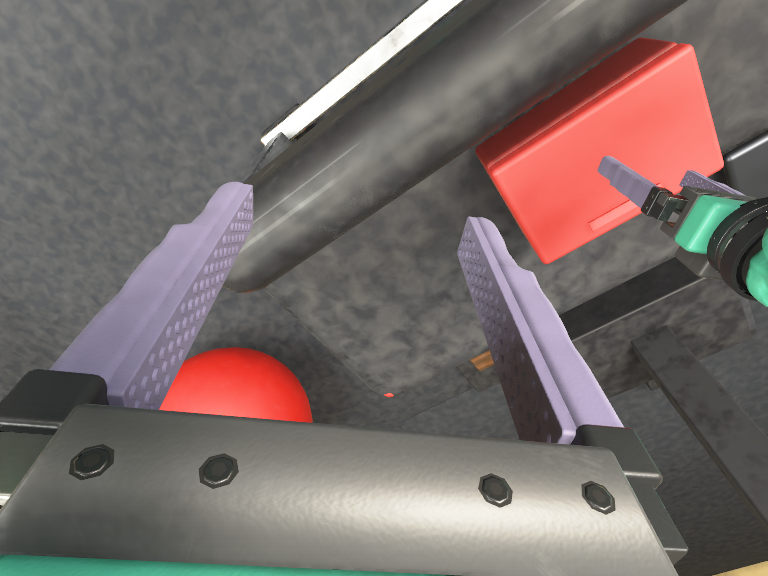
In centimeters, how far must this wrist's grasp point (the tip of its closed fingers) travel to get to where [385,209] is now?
57.3

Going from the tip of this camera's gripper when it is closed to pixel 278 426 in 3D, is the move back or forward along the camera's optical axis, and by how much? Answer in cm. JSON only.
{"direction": "back", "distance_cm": 10.5}

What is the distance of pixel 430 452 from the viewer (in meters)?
0.062

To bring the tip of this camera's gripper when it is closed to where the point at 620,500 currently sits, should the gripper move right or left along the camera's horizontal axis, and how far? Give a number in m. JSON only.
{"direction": "right", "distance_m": 0.043}

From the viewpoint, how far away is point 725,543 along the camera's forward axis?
3145mm

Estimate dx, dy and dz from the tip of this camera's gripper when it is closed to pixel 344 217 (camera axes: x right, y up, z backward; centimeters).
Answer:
(-4.4, 6.8, -40.8)

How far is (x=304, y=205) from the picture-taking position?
22.00 inches

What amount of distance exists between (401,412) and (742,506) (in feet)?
8.255

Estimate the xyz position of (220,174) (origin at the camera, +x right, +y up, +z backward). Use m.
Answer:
(-0.577, 0.401, -1.509)

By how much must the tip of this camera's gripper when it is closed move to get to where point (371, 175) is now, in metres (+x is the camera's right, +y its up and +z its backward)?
(-0.007, 0.115, -0.370)

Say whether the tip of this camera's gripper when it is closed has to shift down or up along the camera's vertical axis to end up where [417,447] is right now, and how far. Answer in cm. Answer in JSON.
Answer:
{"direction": "down", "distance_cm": 4.9}

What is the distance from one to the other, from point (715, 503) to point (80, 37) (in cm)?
408.5

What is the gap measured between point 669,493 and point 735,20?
3.056m

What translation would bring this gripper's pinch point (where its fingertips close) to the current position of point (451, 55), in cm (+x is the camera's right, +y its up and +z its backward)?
(8.5, 23.6, -31.7)

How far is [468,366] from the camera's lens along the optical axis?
2.004 meters

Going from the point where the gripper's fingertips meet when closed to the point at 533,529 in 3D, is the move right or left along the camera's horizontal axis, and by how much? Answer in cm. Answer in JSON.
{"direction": "right", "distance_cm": 2.8}

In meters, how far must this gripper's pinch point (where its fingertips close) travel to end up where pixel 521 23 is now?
0.415

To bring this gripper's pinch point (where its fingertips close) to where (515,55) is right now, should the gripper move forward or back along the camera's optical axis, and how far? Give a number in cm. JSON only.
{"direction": "forward", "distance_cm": 30.0}

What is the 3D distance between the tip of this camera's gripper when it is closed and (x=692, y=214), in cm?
28.7

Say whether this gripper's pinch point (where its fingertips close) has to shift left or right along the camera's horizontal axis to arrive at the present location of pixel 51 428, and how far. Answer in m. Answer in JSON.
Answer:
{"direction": "left", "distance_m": 0.041}
